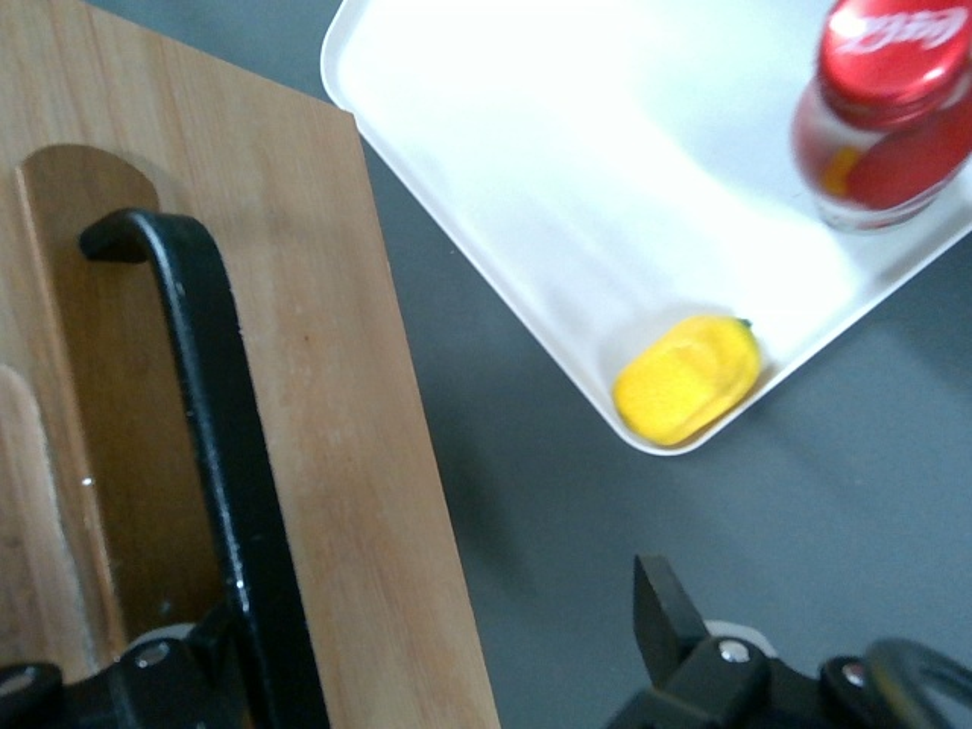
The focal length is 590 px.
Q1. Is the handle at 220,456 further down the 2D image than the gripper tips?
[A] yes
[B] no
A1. [B]

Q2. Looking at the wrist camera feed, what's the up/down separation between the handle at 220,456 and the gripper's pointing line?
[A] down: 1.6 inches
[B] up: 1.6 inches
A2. [B]

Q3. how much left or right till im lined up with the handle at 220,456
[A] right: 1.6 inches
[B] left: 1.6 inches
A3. [B]

